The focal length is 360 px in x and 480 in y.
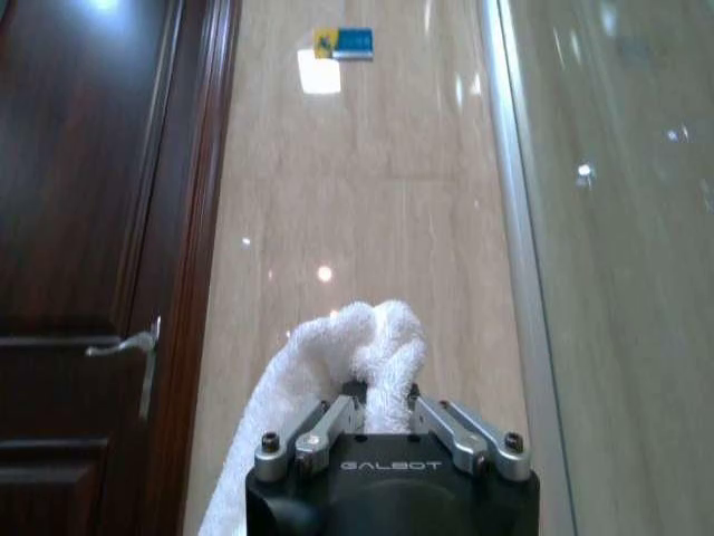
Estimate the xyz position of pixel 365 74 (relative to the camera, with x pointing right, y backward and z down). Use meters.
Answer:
(0.009, -0.713, -0.295)

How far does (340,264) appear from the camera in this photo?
0.602 metres

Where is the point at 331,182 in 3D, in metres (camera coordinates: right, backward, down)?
(-0.052, -0.644, -0.121)

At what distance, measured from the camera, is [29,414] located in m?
0.621

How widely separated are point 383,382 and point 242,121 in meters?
0.605

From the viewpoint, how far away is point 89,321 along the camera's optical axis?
66.5 centimetres

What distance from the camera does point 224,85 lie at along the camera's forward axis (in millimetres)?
680

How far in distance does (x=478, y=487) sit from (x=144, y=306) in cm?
71.1

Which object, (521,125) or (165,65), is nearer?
(521,125)

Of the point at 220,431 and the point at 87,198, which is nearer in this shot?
the point at 220,431

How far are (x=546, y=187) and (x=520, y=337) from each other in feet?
0.645

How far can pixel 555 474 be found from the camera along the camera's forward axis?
1.573 ft

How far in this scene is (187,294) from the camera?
0.566m

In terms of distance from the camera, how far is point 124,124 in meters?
0.783

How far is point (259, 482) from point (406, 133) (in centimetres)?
61.9

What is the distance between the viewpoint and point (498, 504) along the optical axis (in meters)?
0.113

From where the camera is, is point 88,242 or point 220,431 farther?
point 88,242

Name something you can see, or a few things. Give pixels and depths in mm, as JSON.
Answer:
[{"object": "towel", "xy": [334, 369], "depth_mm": 199}]
